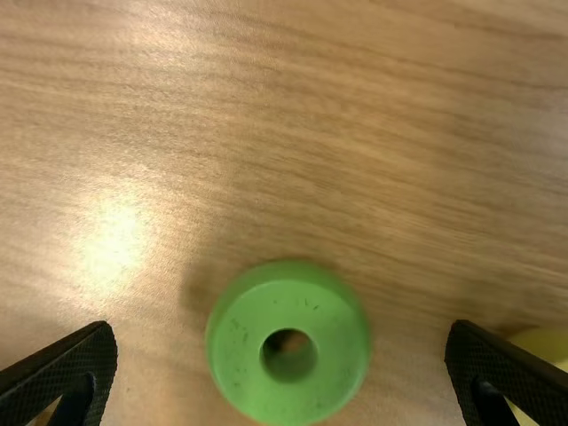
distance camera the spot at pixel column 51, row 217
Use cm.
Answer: Somewhere near 12.0 cm.
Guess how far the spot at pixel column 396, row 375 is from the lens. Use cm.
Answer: Roughly 12.4 cm.
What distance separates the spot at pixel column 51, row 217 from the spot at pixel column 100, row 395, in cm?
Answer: Estimated: 6.5 cm.
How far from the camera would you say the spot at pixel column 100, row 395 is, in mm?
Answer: Its depth is about 88 mm.
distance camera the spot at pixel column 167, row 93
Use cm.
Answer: Estimated at 11.5 cm.
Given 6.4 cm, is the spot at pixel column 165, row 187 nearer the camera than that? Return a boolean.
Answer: false
